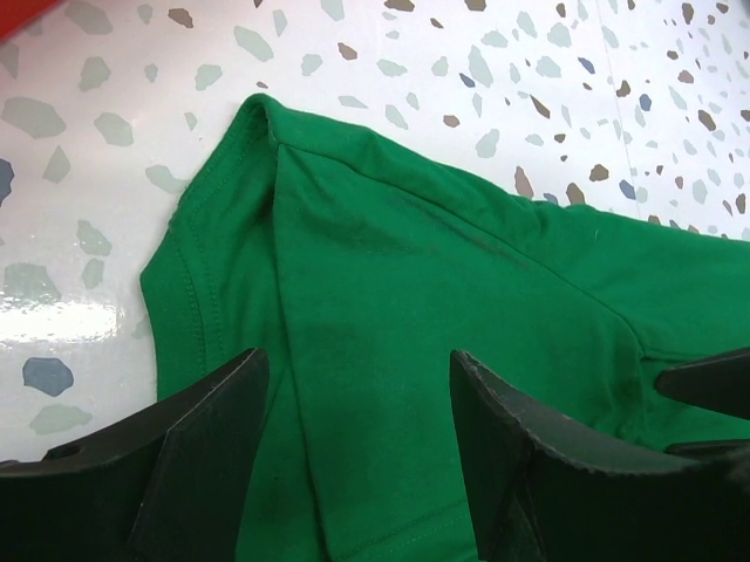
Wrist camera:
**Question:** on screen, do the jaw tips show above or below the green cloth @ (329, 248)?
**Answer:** below

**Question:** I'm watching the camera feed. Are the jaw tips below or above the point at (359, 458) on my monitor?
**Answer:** above

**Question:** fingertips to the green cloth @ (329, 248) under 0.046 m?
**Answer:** no

